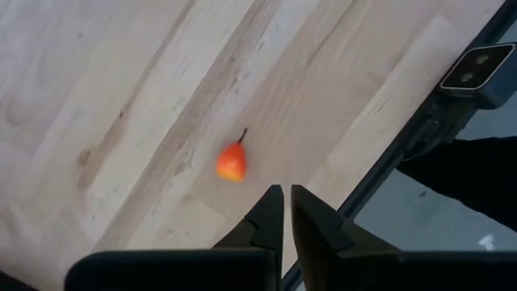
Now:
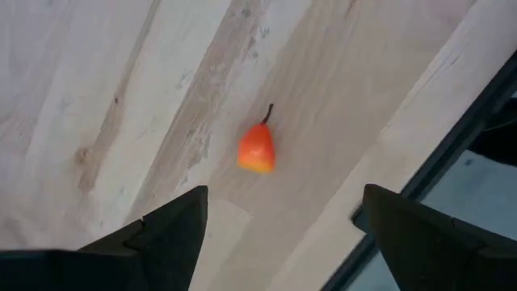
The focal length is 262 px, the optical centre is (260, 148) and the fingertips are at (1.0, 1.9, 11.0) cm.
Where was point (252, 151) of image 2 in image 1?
[228, 164]
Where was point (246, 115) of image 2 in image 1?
[226, 135]
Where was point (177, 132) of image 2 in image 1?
[168, 145]
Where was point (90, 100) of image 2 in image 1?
[99, 113]
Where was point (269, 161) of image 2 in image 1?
[241, 172]
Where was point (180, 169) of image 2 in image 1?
[167, 175]
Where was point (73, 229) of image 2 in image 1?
[67, 222]
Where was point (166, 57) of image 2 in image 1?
[167, 85]
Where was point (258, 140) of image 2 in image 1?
[233, 155]
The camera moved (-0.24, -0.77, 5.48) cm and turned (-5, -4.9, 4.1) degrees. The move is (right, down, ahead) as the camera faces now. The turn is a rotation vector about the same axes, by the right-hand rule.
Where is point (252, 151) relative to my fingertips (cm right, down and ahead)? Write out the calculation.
Match in image 1: (228, 164)
Lens distortion: small
With the camera's turn undone = (228, 164) rotated by (5, 4.9, -4.1) degrees = (251, 143)
Shift in y = 143 - 151 = -8 px, too small to triangulate
Estimated depth: about 17.8 cm
Right of the camera = (x - centre x) * depth / focal length = (252 - 260) * 17.8 / 262 = -0.5 cm
Down from the camera = (y - centre y) * depth / focal length = (151 - 148) * 17.8 / 262 = 0.2 cm
Offset = (right, down, depth) - fingertips = (-0.5, 0.2, 17.8) - (1.0, 1.9, 11.0) = (-1.5, -1.7, 6.8) cm
Between the fingers? no
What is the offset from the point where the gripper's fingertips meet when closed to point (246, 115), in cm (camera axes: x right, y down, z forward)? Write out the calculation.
Match in image 1: (226, 135)
Lens distortion: small
With the camera's turn undone = (226, 135) rotated by (5, 4.9, -4.1) degrees = (247, 114)
Shift in x = 247 - 246 = 1 px, too small to triangulate
Estimated depth: about 19.8 cm
Right of the camera = (x - centre x) * depth / focal length = (246 - 260) * 19.8 / 262 = -1.1 cm
Down from the camera = (y - centre y) * depth / focal length = (115 - 148) * 19.8 / 262 = -2.5 cm
Offset = (right, down, depth) - fingertips = (-1.1, -2.5, 19.8) - (1.0, 1.9, 11.0) = (-2.1, -4.4, 8.8) cm
Between the fingers? no
